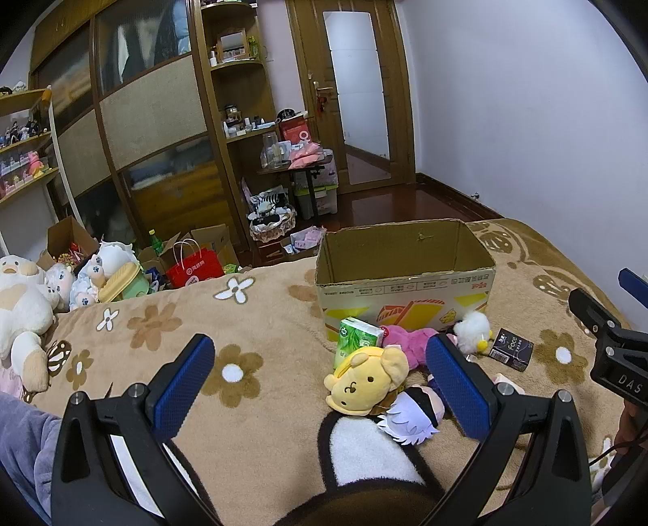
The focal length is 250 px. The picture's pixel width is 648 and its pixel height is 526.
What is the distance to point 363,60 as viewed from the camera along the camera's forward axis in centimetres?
151.1

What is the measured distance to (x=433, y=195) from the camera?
1915mm

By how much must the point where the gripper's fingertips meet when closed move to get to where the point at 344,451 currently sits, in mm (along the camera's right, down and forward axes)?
(27, 178, 95)

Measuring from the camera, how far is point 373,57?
1.492 metres

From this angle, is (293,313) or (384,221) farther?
(384,221)

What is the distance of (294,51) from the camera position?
1352mm

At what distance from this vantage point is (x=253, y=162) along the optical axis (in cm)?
141.5

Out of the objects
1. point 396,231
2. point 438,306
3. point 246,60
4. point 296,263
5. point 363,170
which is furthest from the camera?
point 363,170

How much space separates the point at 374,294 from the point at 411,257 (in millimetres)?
166

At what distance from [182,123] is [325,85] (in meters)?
1.122

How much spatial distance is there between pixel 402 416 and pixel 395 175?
220.7 cm

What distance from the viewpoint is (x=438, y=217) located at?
1592 millimetres

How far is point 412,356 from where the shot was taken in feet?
0.899

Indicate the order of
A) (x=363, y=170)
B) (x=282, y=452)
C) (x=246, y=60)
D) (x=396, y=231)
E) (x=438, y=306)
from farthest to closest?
(x=363, y=170) > (x=246, y=60) > (x=396, y=231) > (x=438, y=306) > (x=282, y=452)

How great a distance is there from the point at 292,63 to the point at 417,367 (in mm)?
1999

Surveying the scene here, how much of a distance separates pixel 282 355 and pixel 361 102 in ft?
6.730

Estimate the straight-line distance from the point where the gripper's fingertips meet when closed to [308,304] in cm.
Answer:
30.8

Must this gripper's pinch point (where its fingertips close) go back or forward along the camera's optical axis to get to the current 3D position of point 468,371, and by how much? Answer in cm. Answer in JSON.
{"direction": "back", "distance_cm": 5.7}

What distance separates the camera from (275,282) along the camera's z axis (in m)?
0.505

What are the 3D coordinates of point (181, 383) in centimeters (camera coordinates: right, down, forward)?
(-5.0, 4.3, 7.3)

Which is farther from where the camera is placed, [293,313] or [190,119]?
[190,119]

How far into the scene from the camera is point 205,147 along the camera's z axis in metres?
1.198

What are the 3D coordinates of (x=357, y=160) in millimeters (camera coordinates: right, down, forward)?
(317, -900, 2032)

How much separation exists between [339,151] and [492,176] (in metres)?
1.190

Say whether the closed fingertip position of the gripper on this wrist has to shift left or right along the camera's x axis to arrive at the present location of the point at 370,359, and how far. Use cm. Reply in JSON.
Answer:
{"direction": "right", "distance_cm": 5.3}

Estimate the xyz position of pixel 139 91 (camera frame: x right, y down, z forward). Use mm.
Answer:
(-981, -938, 833)

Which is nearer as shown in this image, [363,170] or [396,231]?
[396,231]
